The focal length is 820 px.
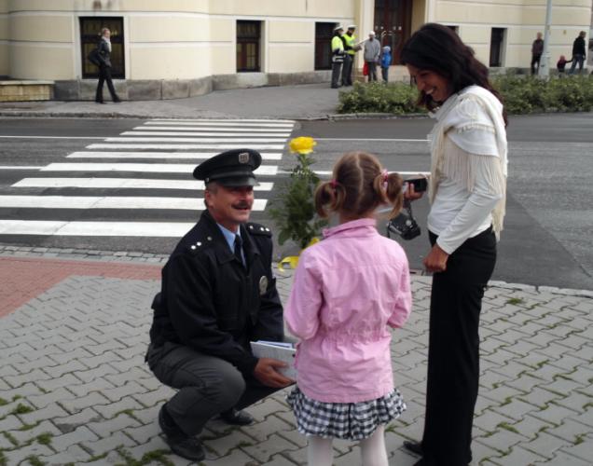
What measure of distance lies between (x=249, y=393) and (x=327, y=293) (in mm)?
1191

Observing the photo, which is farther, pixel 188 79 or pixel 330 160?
pixel 188 79

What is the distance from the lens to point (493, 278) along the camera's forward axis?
7.39 meters

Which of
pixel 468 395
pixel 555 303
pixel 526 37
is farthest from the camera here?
pixel 526 37

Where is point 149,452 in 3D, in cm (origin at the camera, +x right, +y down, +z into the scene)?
(-72, 108, 402)

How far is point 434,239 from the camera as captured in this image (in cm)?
369

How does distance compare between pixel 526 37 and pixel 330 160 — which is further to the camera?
pixel 526 37

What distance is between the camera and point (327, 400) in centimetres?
321

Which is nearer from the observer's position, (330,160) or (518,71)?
(330,160)

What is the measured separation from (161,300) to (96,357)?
1.50 meters

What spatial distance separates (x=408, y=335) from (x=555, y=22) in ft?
102

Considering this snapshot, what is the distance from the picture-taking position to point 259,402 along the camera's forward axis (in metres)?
4.63

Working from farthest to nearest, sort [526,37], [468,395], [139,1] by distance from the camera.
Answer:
[526,37]
[139,1]
[468,395]

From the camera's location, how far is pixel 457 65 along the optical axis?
3449 millimetres

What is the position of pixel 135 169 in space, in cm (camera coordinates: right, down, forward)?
(-247, -98, 1254)

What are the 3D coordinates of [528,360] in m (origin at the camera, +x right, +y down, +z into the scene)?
(1.50, 0.82, 5.29)

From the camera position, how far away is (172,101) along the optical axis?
22641 mm

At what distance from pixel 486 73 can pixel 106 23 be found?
19993mm

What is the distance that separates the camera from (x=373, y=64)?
26.2m

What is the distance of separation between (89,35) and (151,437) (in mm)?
19725

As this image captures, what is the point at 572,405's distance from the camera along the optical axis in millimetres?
4617

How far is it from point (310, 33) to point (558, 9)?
40.1 ft

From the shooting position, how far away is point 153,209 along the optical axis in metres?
9.97
